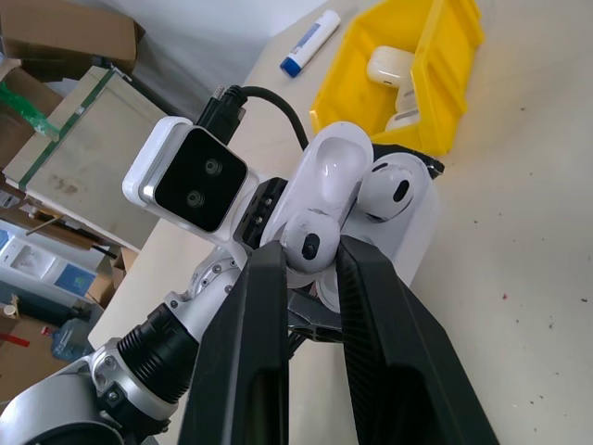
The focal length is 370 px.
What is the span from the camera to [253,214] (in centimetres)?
17.8

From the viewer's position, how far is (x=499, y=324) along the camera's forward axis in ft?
0.630

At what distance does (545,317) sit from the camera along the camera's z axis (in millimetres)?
179

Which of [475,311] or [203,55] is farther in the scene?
[203,55]

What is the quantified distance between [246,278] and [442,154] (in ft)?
0.812

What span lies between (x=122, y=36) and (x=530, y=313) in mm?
1081

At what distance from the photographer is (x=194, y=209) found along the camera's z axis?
0.180 meters

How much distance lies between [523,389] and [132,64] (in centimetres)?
107.5

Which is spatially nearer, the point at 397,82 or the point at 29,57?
the point at 397,82

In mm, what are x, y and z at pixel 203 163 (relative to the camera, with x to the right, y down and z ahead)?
(-43, -29, 179)

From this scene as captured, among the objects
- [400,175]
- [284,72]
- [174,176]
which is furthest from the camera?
[284,72]

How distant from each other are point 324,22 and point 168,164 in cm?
52.3

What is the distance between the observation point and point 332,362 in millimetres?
255

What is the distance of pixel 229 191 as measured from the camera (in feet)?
0.624

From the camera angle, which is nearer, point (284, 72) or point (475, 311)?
point (475, 311)

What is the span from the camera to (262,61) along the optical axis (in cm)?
82.2

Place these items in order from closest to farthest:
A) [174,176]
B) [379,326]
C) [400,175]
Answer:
[379,326], [400,175], [174,176]

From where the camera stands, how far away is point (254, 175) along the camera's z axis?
19.9 centimetres

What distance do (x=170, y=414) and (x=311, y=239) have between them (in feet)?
0.627

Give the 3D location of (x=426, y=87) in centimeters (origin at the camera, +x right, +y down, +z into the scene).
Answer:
(9.3, -9.3, 25.0)

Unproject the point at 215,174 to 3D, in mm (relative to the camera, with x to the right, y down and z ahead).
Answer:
(-39, -24, 184)

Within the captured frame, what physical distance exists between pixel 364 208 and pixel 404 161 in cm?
2.0

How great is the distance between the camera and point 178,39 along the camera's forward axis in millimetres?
972
